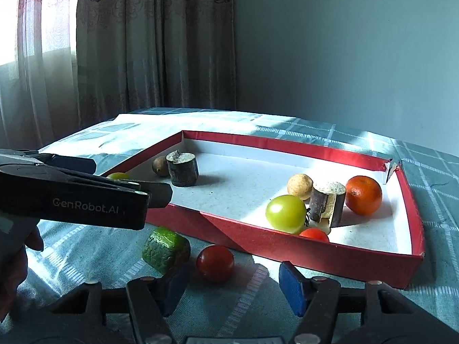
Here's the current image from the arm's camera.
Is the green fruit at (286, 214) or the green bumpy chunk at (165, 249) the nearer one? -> the green bumpy chunk
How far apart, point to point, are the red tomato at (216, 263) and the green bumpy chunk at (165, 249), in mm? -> 37 millimeters
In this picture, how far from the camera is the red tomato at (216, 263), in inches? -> 6.7 inches
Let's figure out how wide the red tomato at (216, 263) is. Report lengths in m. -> 0.027 meters
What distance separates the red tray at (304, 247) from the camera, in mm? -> 171 millimeters
